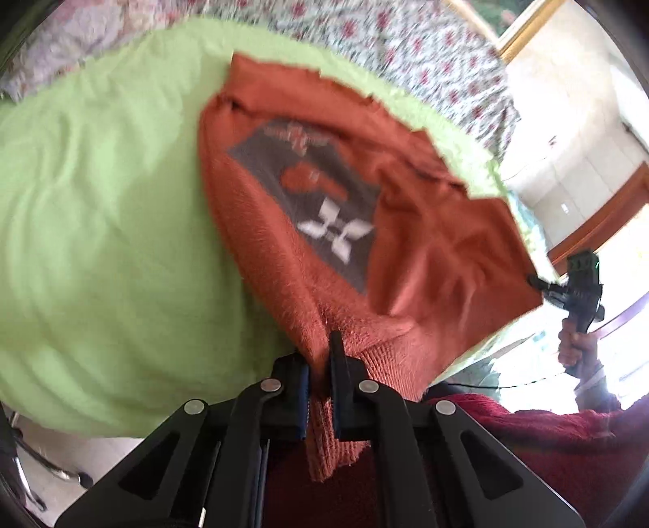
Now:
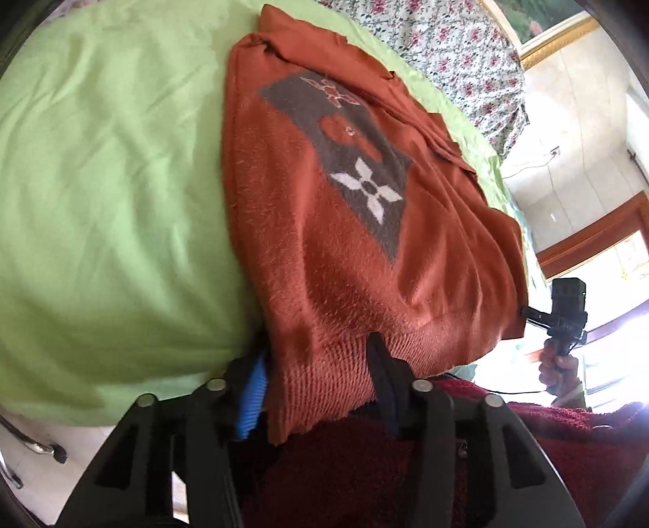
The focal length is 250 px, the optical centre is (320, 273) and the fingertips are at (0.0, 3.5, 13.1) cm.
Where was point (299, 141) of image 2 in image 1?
[264, 199]
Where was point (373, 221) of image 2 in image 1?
[339, 262]
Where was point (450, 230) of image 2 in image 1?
[429, 243]
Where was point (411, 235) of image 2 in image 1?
[383, 261]
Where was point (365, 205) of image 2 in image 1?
[330, 249]
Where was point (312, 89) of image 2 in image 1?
[276, 142]
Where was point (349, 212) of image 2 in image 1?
[316, 259]
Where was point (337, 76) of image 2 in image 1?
[305, 118]
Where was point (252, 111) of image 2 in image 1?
[220, 178]
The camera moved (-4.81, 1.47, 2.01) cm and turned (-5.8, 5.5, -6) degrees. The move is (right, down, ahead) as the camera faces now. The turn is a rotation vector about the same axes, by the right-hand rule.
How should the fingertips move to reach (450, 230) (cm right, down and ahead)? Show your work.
Match in image 1: (429, 243)
Lens distortion: too large to triangulate
Depth: about 22.8 cm
Right of the camera: about 13.3 cm
Down from the camera: about -4.4 cm
From the fingertips = (right, down, depth) - fingertips = (13.3, -4.4, 22.8) - (0.0, 3.5, 13.1) = (13.3, -7.9, 9.7) cm
If I closed now, would that point be between the fingertips? no
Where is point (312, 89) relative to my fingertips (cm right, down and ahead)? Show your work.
Match in image 1: (276, 142)
Lens distortion: too large to triangulate
Depth: about 18.4 cm
Right of the camera: about -0.7 cm
Down from the camera: about -16.8 cm
From the fingertips = (right, down, depth) - fingertips = (-0.7, -16.8, 18.4) - (0.0, 3.5, 13.1) = (-0.7, -20.3, 5.3) cm
If I closed now, would that point be between the fingertips? no
